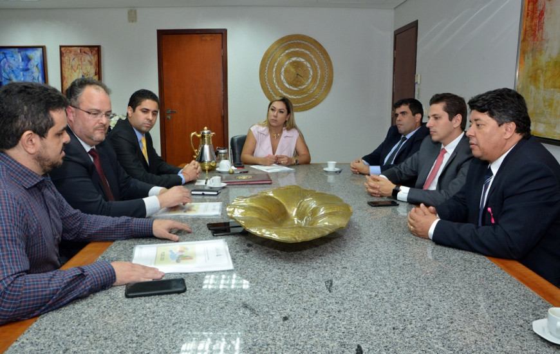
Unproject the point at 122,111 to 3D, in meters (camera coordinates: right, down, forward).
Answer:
(-2.21, -0.92, 6.19)

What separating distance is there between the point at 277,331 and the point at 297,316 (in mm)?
85

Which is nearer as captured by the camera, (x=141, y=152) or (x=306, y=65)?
(x=141, y=152)

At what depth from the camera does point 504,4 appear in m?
3.33

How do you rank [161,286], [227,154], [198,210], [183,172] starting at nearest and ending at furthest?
[161,286] → [198,210] → [183,172] → [227,154]

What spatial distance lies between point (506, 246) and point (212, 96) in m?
5.24

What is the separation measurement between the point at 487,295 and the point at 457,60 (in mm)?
3462

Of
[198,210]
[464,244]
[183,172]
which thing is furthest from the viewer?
[183,172]

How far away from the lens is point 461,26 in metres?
3.99

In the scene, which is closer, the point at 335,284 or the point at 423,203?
the point at 335,284

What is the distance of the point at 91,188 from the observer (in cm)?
179

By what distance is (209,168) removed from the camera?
10.4 ft

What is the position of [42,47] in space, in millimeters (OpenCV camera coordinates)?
(-3283, -1795, 6090)

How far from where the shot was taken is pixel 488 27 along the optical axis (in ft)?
11.6

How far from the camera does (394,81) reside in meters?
5.96

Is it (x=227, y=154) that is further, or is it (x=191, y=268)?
(x=227, y=154)

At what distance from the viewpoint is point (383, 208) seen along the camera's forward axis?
2.06m

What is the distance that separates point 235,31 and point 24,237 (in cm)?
528

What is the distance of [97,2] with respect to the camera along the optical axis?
18.5 feet

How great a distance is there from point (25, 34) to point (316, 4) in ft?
13.2

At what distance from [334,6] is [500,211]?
4948 millimetres

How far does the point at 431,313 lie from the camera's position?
1033mm

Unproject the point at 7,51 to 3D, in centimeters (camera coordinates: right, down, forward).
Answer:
(-384, -177, 619)
